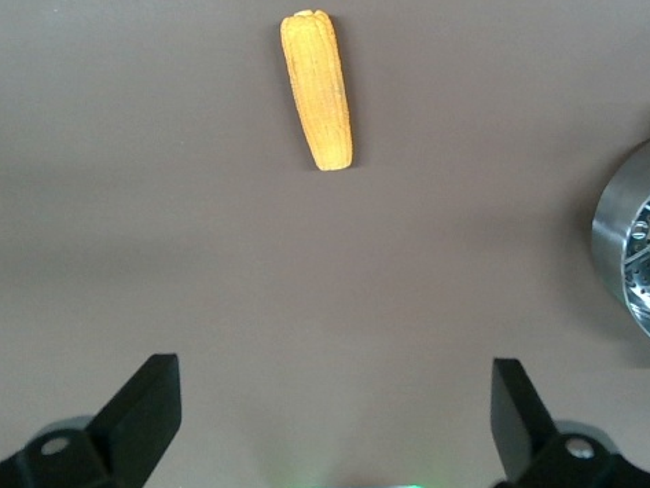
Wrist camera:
**Question:** Can you tell how far the bumpy yellow corn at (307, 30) is from the camera?
**Answer:** 48.7 cm

**Question:** From the jaws, how far left or right is the bumpy yellow corn?
**Answer:** 4.9 cm to the left

